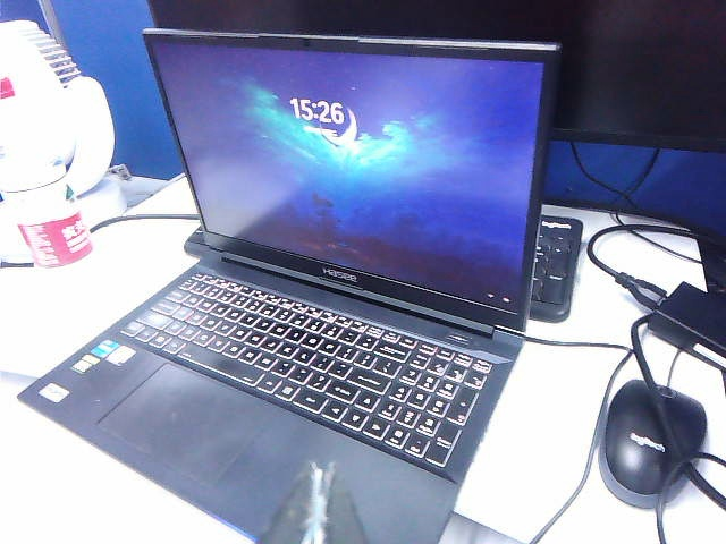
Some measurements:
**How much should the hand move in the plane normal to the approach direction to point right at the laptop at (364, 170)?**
Left 0.1 inches, down 2.7 inches.

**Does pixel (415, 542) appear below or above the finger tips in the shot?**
Below.

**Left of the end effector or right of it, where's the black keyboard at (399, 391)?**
Right.

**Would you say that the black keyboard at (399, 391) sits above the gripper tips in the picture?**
Yes.

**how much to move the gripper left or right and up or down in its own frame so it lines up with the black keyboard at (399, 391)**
Right 1.1 inches, down 8.3 inches.

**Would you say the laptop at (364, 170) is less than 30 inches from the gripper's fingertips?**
Yes.

